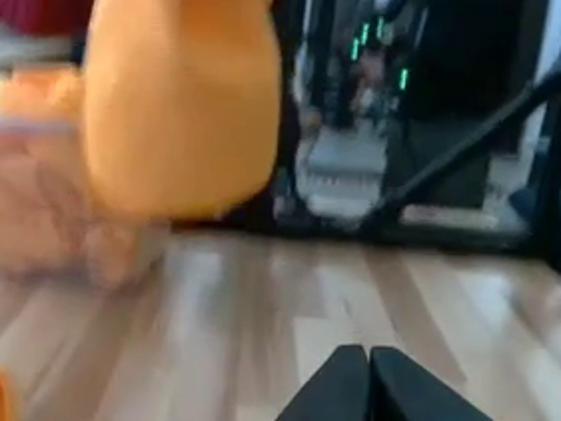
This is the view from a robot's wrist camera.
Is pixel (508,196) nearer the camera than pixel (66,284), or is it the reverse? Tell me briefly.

Should be pixel (66,284).

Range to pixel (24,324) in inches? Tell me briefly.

20 in, roughly.

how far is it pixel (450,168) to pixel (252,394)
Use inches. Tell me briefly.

Just about 16 in.

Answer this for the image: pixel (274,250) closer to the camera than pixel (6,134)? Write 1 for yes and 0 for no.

0

